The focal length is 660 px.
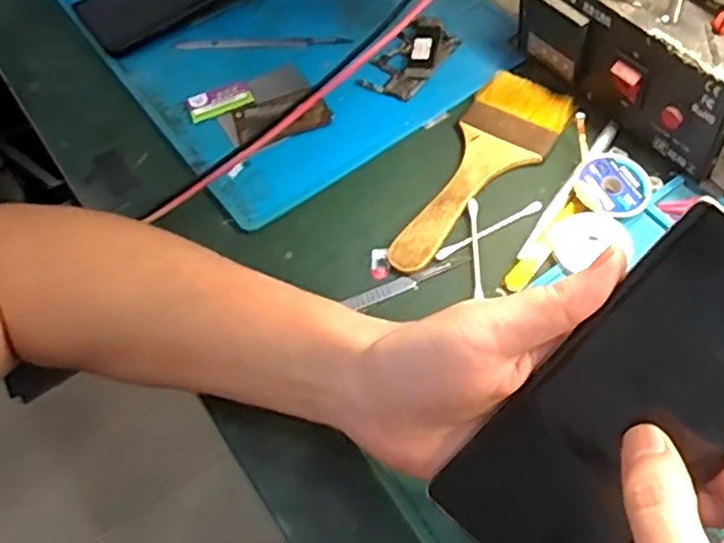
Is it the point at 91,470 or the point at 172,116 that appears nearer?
the point at 172,116

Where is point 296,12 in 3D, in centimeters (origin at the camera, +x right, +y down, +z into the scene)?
(-4.9, -20.5, 52.8)

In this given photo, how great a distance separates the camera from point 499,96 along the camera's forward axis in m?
0.431

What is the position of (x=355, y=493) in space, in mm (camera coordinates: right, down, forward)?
(-1, 103, 322)

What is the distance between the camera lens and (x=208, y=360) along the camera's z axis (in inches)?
12.63

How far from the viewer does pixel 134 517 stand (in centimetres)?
116.3

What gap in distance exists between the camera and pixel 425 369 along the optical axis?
0.246 metres

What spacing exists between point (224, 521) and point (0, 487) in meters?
0.365

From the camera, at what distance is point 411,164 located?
42.1cm

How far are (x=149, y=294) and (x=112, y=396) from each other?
38.14 inches

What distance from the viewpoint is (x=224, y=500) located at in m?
1.126

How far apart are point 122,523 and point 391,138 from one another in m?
0.952

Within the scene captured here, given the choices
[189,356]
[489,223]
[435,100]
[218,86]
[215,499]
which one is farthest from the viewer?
[215,499]

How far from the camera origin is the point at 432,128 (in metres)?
0.436

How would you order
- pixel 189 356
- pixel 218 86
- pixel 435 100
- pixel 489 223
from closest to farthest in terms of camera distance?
pixel 189 356 → pixel 489 223 → pixel 435 100 → pixel 218 86

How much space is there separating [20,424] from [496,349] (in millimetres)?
1165

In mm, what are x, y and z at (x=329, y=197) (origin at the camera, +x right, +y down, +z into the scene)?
(-18, -47, 420)

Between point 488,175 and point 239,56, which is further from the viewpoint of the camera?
point 239,56

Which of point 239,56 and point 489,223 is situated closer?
point 489,223

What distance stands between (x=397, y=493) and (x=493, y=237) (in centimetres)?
15.2

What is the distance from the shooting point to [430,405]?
25.2cm

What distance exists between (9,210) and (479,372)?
259mm

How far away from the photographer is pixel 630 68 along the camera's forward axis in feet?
1.166
